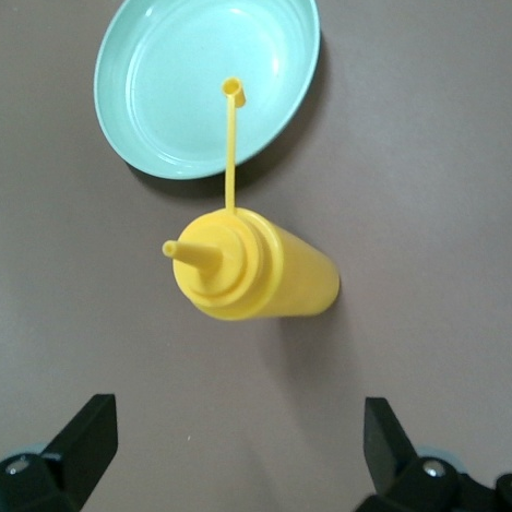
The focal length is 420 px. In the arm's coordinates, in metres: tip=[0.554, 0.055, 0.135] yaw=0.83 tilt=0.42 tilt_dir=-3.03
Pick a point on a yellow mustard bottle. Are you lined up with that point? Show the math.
Yellow mustard bottle: at (253, 280)
Going straight down, the gripper lands at: (318, 366)
Error right in the picture ≈ 0.009 m, ignoring height (the point only appears left of the landing spot because of the viewpoint)
Error up in the picture ≈ 0.048 m
Picture right, in the arm's axes = (cos(yaw), sin(yaw)) = (cos(0.83), sin(0.83)) = (0.675, 0.738)
Picture up, in the arm's axes = (-sin(yaw), cos(yaw)) = (-0.738, 0.675)
Move = error right * picture right + error up * picture up = 0.009 * (0.675, 0.738) + 0.048 * (-0.738, 0.675) = (-0.029, 0.039) m
Target = tip + move = (0.554, 0.055) + (-0.029, 0.039) = (0.525, 0.094) m
Distance to move = sqrt((-0.029)^2 + 0.039^2) = 0.049 m
Lined up (within 0.02 m)? 0.049 >= 0.02, so no
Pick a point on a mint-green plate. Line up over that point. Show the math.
Mint-green plate: at (145, 120)
Going straight down, the gripper lands at: (318, 366)
Error right in the picture ≈ -0.143 m
Error up in the picture ≈ 0.204 m
Picture right, in the arm's axes = (cos(yaw), sin(yaw)) = (cos(0.83), sin(0.83)) = (0.675, 0.738)
Picture up, in the arm's axes = (-sin(yaw), cos(yaw)) = (-0.738, 0.675)
Move = error right * picture right + error up * picture up = -0.143 * (0.675, 0.738) + 0.204 * (-0.738, 0.675) = (-0.247, 0.032) m
Target = tip + move = (0.554, 0.055) + (-0.247, 0.032) = (0.307, 0.087) m
Distance to move = sqrt((-0.247)^2 + 0.032^2) = 0.249 m
Already lined up (within 0.02 m)? 0.249 >= 0.02, so no
